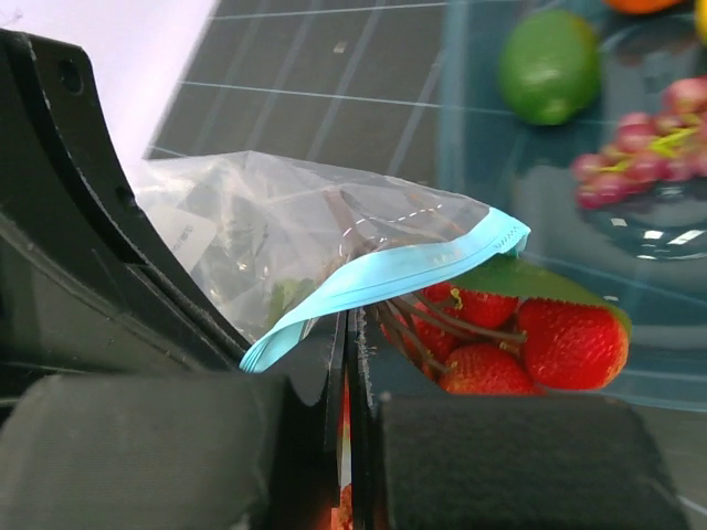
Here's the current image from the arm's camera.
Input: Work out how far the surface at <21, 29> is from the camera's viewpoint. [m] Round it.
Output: 0.54 m.
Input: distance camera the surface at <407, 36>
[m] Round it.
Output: 0.44 m.
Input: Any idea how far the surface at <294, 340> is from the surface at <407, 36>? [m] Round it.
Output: 0.42 m.
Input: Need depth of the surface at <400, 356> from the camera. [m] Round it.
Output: 0.10 m.
